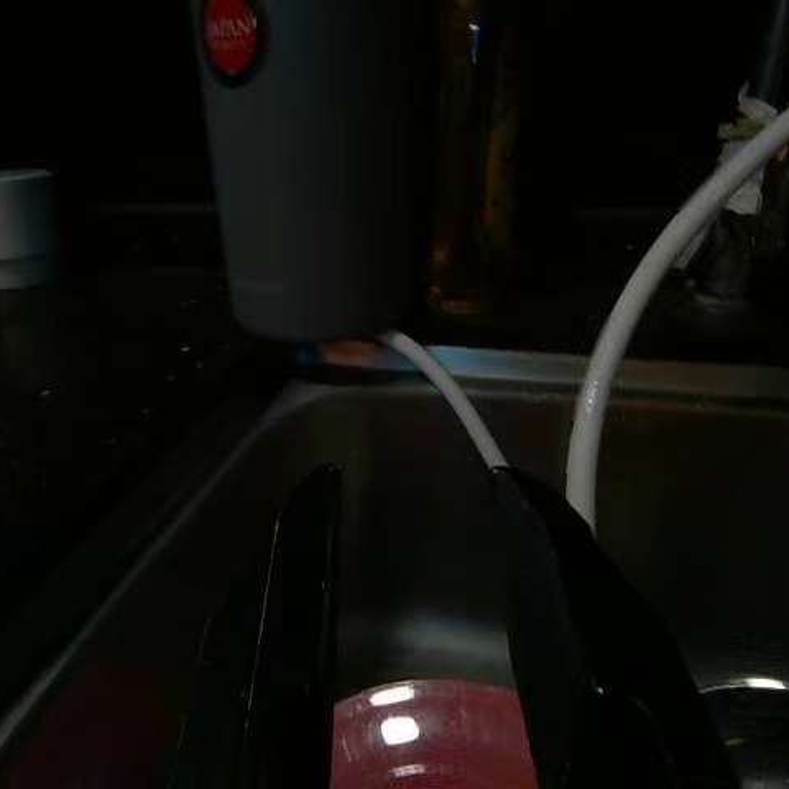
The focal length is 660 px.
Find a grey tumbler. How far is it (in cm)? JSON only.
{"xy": [319, 99], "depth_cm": 33.3}
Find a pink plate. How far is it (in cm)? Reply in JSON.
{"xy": [421, 732], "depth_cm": 31.1}
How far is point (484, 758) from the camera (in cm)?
29.7
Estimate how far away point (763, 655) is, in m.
0.407
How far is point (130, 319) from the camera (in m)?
0.441
